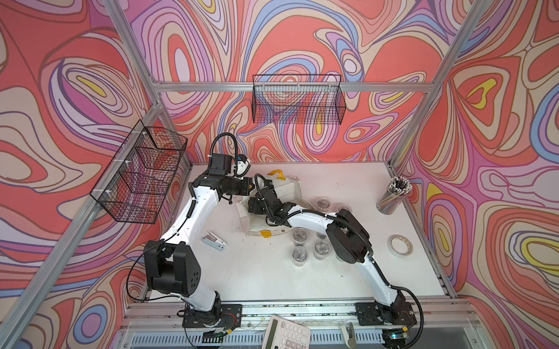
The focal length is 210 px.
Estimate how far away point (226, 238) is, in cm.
93.5
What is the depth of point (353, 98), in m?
0.978
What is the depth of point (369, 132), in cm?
112.0
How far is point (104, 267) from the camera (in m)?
0.671
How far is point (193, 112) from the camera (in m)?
1.007
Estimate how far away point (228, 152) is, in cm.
119.9
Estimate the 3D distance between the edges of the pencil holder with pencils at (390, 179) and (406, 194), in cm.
8.6
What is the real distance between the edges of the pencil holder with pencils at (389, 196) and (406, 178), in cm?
10.3
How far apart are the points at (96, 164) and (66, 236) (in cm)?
22.2
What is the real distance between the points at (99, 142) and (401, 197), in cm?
111.7
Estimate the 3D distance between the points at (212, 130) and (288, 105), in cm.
40.6
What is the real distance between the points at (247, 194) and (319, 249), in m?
0.363
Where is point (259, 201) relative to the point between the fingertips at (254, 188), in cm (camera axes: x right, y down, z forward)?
2.7, 4.8, -7.2
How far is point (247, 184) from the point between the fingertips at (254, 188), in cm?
10.9
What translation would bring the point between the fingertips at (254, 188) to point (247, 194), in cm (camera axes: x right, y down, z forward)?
-1.1, 1.9, -10.9
